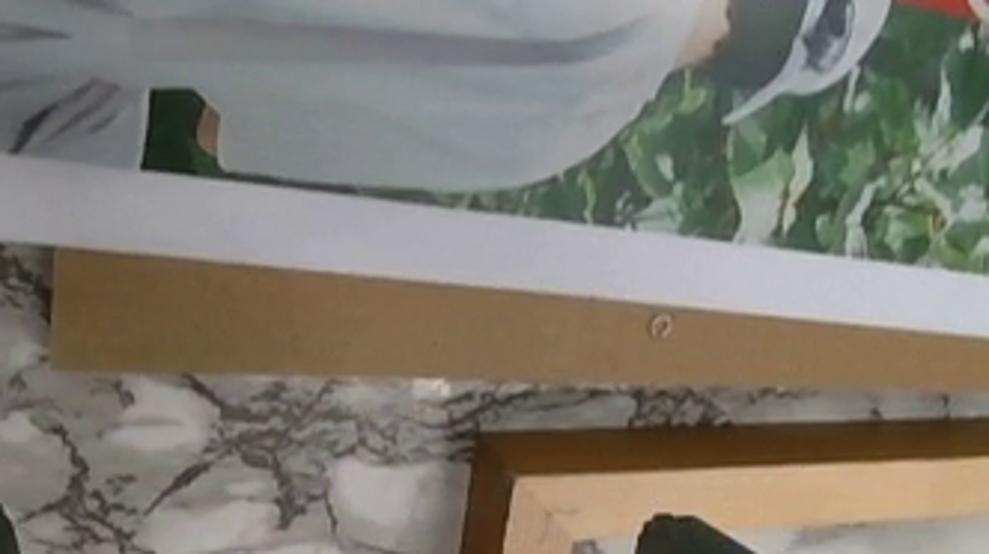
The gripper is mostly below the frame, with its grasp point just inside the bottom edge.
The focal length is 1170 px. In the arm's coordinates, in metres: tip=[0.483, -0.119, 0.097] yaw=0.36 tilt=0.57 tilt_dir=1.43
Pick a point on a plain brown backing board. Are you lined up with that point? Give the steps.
Plain brown backing board: at (129, 311)
Where the gripper would land: (229, 360)
Error right in the picture ~ -0.017 m
Error up in the picture ~ 0.011 m
Picture right, in the arm's axes = (cos(yaw), sin(yaw)) = (cos(0.36), sin(0.36)) = (0.936, 0.352)
Picture up, in the arm's axes = (-sin(yaw), cos(yaw)) = (-0.352, 0.936)
Move = error right * picture right + error up * picture up = -0.017 * (0.936, 0.352) + 0.011 * (-0.352, 0.936) = (-0.020, 0.004) m
New position = tip + move = (0.483, -0.119) + (-0.020, 0.004) = (0.463, -0.115) m
Length of the move = sqrt((-0.020)**2 + 0.004**2) = 0.02040 m
Lined up (within 0.02 m)? 0.02040 >= 0.02, so no
